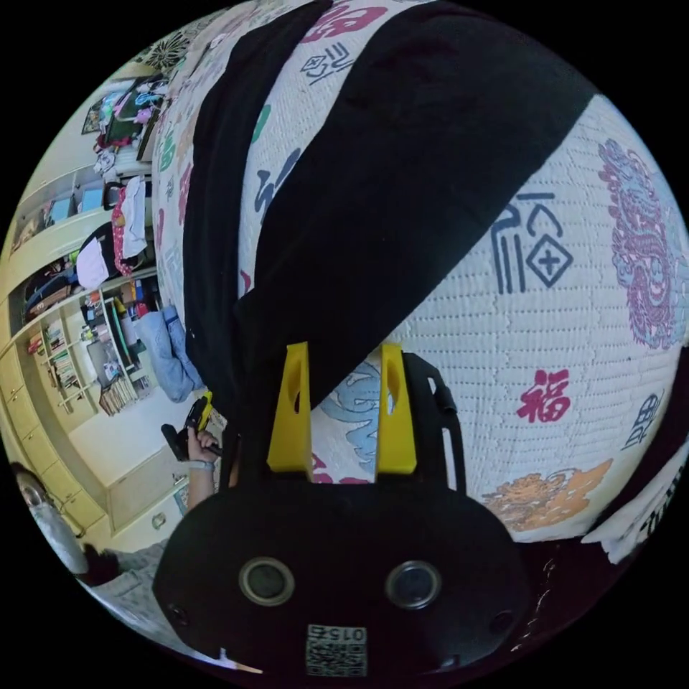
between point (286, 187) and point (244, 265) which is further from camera My answer is point (244, 265).
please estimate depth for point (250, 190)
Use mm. Somewhere near 137 millimetres.
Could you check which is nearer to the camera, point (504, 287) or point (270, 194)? Point (504, 287), by the look of it.
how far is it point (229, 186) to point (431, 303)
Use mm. About 210 millimetres apart.
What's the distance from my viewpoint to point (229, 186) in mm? 137 millimetres, roughly.
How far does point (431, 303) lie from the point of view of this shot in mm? I'd say 108 millimetres.
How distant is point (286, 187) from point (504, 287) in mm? Around 155 millimetres.
